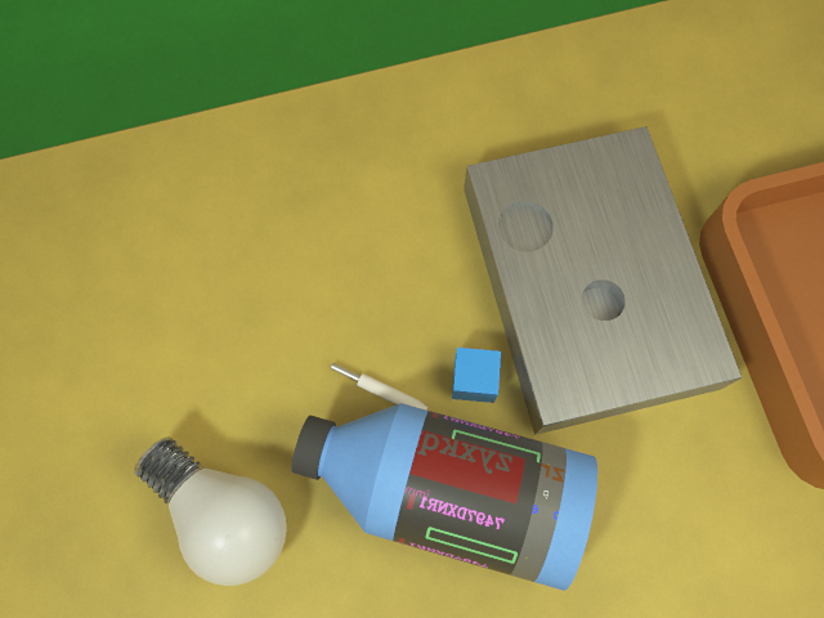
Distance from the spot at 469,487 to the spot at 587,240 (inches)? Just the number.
6.2

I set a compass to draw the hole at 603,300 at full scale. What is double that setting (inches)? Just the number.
0.9

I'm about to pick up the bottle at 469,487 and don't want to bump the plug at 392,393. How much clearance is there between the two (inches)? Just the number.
0.5

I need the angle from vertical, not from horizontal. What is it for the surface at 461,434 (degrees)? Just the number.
46

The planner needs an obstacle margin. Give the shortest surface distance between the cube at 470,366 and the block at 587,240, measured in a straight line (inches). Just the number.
0.4

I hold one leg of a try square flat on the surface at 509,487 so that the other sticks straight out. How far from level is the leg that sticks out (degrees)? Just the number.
84

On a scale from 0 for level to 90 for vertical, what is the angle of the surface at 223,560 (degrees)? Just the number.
34

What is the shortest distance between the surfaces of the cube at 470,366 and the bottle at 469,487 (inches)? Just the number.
0.7

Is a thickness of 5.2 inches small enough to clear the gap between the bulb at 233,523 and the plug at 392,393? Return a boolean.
False

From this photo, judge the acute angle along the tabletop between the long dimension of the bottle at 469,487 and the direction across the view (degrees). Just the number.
16

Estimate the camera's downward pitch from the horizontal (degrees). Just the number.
72

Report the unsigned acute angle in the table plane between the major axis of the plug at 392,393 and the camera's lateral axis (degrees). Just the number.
26

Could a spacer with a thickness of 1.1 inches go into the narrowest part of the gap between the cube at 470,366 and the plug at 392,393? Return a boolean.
False

